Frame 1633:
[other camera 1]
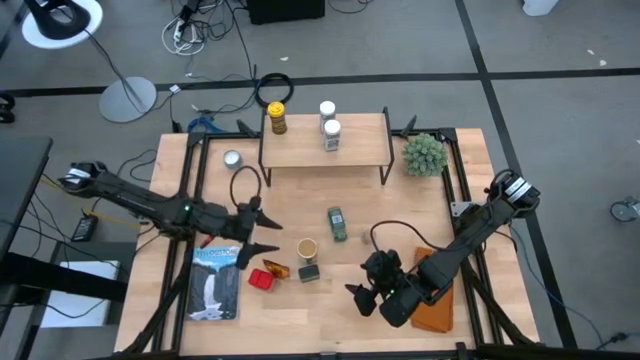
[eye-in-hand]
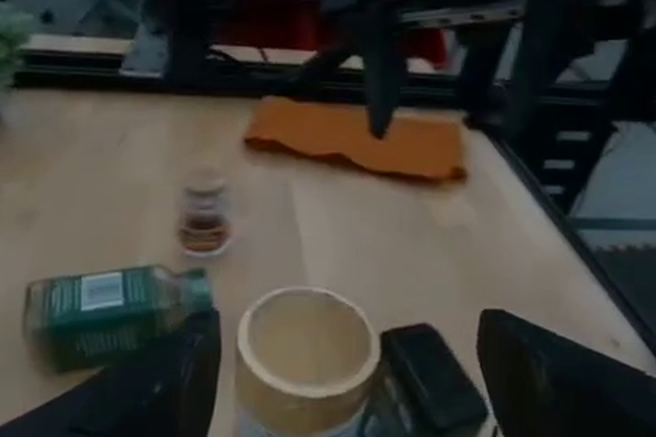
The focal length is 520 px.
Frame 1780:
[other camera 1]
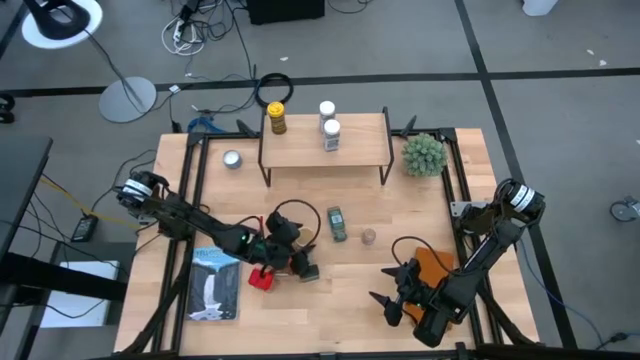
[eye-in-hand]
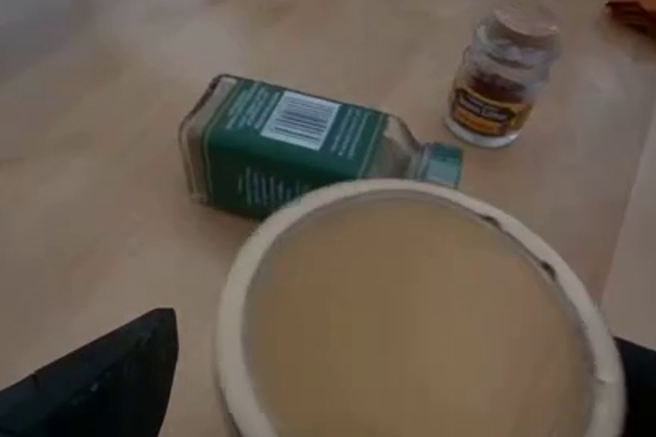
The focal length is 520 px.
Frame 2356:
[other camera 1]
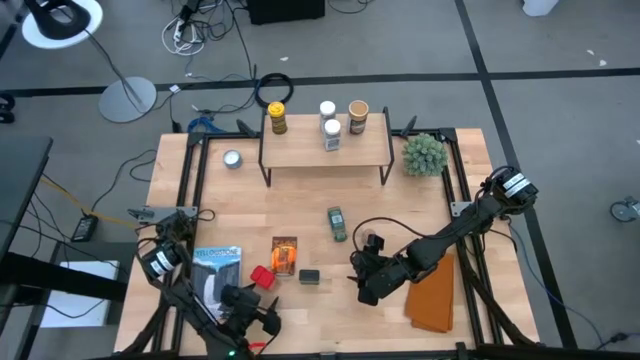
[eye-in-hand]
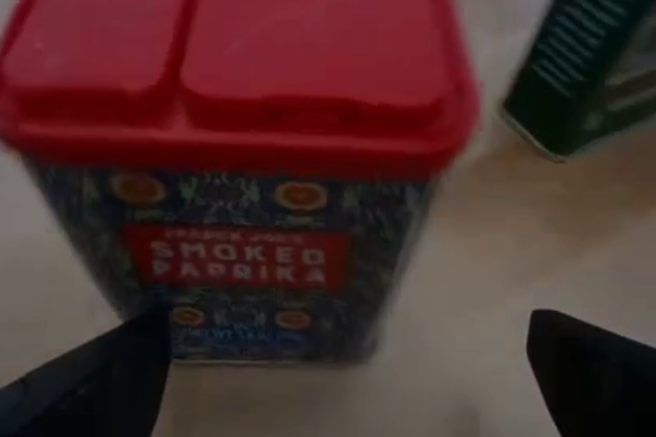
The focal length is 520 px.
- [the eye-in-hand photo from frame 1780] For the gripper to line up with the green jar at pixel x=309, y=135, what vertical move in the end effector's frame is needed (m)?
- Should be 0.028 meters up.
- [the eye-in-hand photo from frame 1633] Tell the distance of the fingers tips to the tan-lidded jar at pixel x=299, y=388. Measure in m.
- The fingertips are 0.088 meters from the tan-lidded jar at pixel x=299, y=388.
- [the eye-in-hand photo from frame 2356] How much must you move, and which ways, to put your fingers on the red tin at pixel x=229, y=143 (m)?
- About 0.019 meters left, 0.045 meters up and 0.033 meters back.
